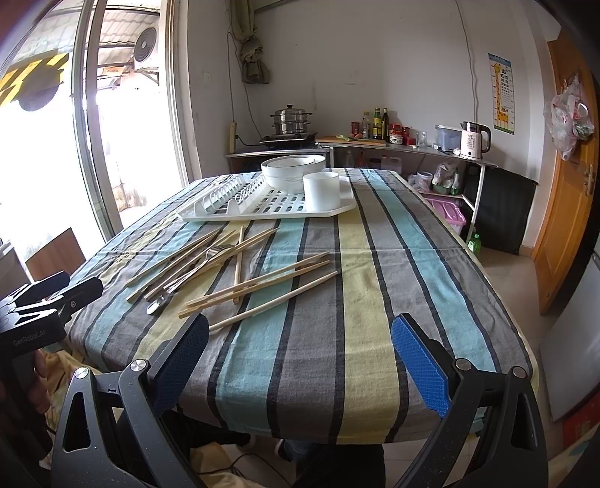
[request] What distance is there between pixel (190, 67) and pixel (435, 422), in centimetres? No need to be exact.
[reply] About 170 centimetres apart.
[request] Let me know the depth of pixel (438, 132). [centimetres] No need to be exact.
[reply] Roughly 125 centimetres.
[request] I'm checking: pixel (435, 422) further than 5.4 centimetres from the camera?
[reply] Yes.
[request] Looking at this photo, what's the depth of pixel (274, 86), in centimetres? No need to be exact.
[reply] Around 154 centimetres.
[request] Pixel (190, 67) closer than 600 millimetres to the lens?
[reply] No.
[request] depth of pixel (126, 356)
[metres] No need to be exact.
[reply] Looks like 0.17 metres.
